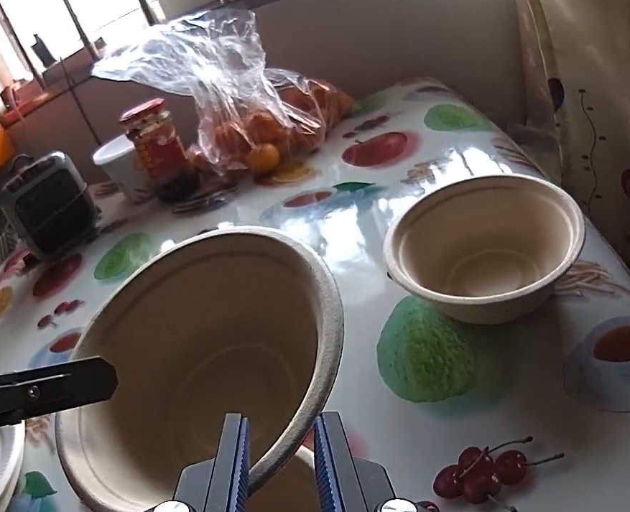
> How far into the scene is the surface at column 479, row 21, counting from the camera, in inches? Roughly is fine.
It's roughly 26 in from the lens.
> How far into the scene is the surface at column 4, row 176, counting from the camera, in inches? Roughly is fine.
It's roughly 30 in from the lens.
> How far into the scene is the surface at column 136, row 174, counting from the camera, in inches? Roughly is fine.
It's roughly 23 in from the lens.
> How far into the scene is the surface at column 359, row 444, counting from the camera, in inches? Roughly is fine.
It's roughly 9 in from the lens.
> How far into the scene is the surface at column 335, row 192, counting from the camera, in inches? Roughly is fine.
It's roughly 18 in from the lens.
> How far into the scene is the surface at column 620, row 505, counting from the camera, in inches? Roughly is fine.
It's roughly 6 in from the lens.
